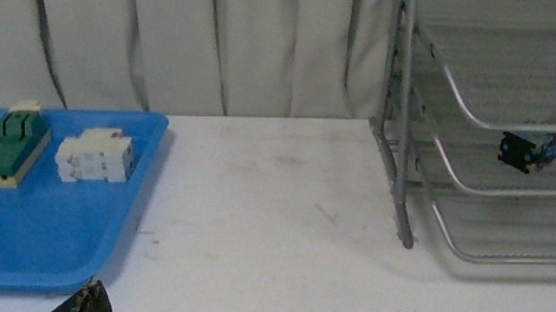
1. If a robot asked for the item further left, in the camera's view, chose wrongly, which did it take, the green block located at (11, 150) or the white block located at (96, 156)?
the white block
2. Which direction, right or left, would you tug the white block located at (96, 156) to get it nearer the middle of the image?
right
